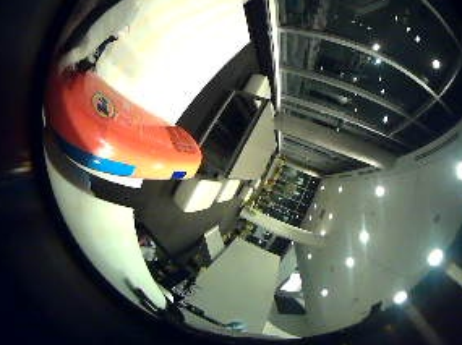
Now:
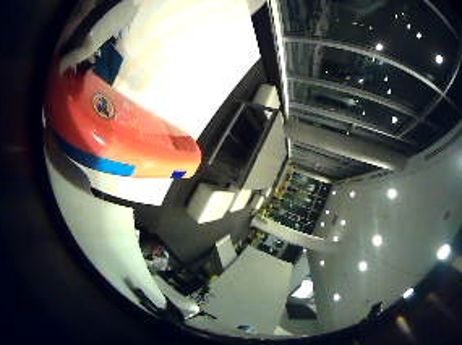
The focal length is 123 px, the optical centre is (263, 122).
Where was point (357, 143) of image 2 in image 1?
[347, 139]
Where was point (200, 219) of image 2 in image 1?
[187, 208]
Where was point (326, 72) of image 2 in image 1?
[321, 66]
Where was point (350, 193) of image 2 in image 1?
[339, 188]
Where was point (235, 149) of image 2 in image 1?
[223, 138]
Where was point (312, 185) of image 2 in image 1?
[300, 178]
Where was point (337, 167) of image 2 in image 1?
[327, 162]
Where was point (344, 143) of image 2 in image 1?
[334, 138]
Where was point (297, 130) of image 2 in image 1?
[288, 123]
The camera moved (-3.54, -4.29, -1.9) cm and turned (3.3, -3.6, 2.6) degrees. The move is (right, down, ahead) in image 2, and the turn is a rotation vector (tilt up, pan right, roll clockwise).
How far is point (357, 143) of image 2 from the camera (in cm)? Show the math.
Match in image 1: (347, 139)
Lens distortion: too large to triangulate
Depth by eye: about 296.5 cm
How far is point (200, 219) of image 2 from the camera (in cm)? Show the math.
Match in image 1: (187, 208)
Lens distortion: too large to triangulate
Depth by eye: about 111.9 cm
